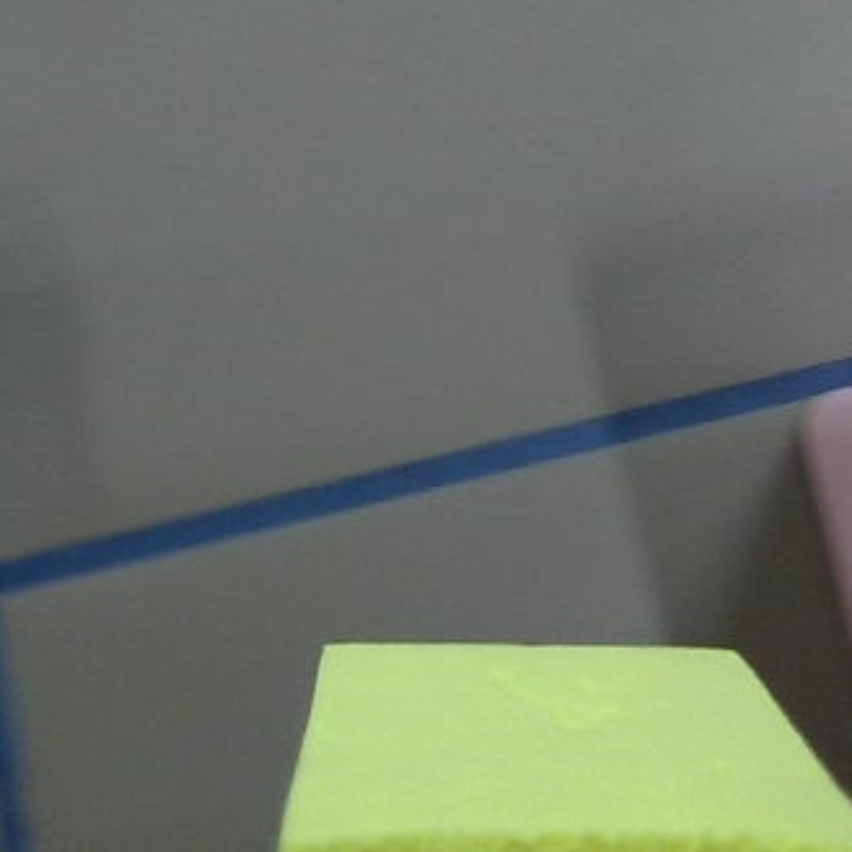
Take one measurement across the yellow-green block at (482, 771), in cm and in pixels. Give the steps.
Actual size ~ 5.7 cm
Endpoints: (299, 771), (822, 771)
Size in the image = 822 - 299 = 523 px
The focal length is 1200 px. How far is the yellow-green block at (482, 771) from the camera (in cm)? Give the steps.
Distance from the camera = focal length * actual size / size in the image = 1200 * 5.7 / 523 = 13.1 cm
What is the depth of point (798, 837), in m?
0.118
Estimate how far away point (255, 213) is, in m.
0.371
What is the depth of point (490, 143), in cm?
38.2
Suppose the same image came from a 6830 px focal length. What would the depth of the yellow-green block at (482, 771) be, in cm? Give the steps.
Distance from the camera = focal length * actual size / size in the image = 6830 * 5.7 / 523 = 74.4 cm
